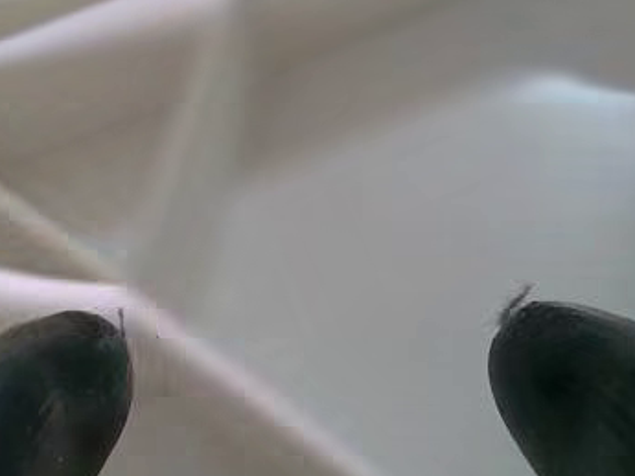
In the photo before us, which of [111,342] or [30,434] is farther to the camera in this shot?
[111,342]

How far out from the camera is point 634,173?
15.4 cm

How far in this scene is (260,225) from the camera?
152 mm

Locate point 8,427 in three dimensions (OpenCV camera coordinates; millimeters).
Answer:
(-27, 17, 63)

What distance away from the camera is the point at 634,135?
0.528 ft

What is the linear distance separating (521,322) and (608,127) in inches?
3.23

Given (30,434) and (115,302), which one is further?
(115,302)

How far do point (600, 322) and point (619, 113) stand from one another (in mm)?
94

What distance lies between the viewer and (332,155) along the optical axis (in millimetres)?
167

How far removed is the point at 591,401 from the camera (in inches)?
3.07

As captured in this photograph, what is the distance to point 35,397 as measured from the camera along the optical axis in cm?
7.0

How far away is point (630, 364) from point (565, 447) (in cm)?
1.5

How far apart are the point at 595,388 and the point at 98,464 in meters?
0.057

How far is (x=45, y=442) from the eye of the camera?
0.226ft

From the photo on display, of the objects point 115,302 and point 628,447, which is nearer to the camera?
point 628,447

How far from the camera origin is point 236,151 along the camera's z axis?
16.6cm

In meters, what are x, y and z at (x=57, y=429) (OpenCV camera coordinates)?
(-0.026, 0.019, 0.073)
